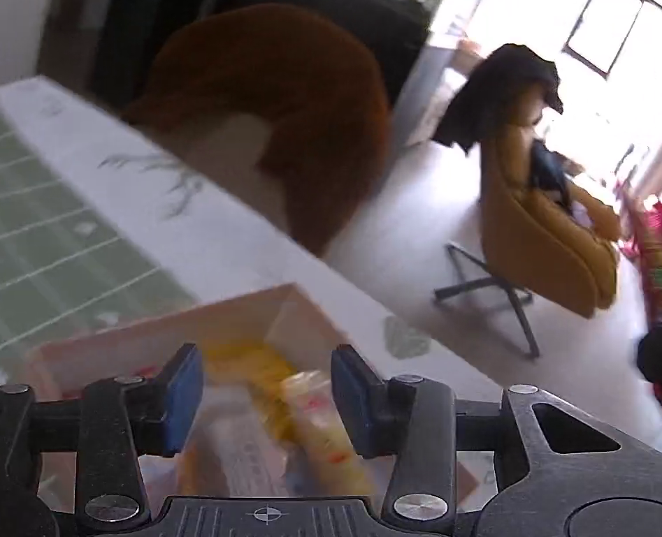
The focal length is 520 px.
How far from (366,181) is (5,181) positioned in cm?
68.1

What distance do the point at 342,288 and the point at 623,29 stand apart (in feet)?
15.992

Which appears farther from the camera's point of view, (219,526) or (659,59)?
(659,59)

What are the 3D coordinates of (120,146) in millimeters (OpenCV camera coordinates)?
(-226, -132, 522)

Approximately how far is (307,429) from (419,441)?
21.7cm

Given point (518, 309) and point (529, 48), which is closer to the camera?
point (529, 48)

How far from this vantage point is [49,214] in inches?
15.87

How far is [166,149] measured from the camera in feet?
3.367

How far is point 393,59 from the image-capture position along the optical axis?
1860mm

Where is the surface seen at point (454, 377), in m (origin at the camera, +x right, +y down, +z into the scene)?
(0.111, 0.098, 0.454)

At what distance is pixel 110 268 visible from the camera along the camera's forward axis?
39.1 cm

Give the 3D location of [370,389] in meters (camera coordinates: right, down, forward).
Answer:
(0.009, 0.026, 0.110)

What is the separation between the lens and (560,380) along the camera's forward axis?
212.4 centimetres

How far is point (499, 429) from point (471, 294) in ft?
7.509

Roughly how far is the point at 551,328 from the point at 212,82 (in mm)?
2089

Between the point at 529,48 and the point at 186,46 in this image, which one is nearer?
the point at 186,46

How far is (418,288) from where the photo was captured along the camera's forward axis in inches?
84.48

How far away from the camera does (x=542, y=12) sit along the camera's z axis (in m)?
4.132

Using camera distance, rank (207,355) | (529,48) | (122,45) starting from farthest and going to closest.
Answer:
(122,45), (529,48), (207,355)

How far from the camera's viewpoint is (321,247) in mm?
981

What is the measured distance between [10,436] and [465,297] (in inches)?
90.21

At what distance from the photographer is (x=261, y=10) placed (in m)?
0.969

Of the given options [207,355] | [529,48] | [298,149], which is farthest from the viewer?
[529,48]
